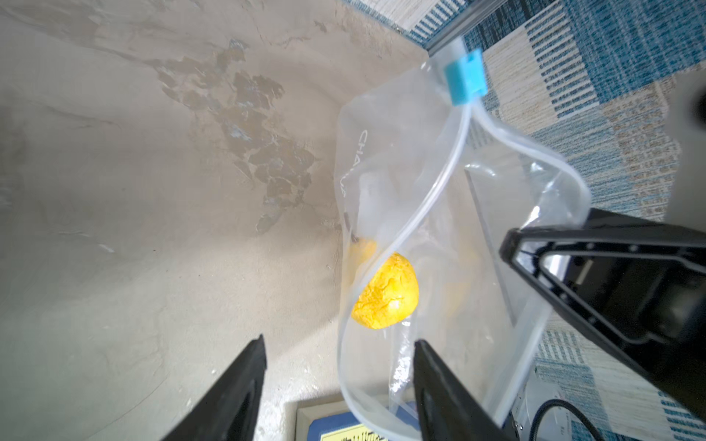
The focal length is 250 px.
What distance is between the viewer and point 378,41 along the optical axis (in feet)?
1.570

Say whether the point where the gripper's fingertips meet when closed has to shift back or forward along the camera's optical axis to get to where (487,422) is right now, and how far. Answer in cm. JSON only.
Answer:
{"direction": "back", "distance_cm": 3.1}

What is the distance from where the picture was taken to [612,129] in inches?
17.93

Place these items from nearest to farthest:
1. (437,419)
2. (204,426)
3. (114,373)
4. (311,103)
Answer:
(204,426) < (437,419) < (114,373) < (311,103)

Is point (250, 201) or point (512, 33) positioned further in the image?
point (512, 33)

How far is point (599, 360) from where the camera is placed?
515mm

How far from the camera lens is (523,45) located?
1.758 ft

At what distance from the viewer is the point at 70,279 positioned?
0.154 metres

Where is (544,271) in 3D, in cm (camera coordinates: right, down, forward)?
(10.0, 2.7, 12.0)

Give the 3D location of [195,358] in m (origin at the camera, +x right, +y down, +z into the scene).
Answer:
(-0.107, 0.102, 0.185)

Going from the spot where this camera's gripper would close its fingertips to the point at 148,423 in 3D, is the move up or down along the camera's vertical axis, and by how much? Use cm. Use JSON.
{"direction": "down", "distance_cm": 7.8}

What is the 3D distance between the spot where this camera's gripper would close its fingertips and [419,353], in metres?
0.031

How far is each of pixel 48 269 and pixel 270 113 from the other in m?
0.214

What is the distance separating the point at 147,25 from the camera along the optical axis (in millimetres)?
219

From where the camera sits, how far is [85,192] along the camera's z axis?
168 millimetres

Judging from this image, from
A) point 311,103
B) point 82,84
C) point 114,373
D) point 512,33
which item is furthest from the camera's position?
point 512,33

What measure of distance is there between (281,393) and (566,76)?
0.703 m

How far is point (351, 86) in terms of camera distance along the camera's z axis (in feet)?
1.275

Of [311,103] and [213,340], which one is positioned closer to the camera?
[213,340]

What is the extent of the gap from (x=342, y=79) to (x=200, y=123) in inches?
9.04

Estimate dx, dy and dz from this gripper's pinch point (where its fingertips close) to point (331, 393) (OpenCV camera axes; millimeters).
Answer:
(-7, 118, 153)

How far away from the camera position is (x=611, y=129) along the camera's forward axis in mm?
457

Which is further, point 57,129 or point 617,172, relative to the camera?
point 617,172

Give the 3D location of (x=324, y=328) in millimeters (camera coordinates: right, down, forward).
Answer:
(-15, 114, 260)

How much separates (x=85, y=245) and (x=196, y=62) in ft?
0.579

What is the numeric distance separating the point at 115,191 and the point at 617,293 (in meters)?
0.311

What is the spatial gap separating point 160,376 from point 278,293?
0.325 feet
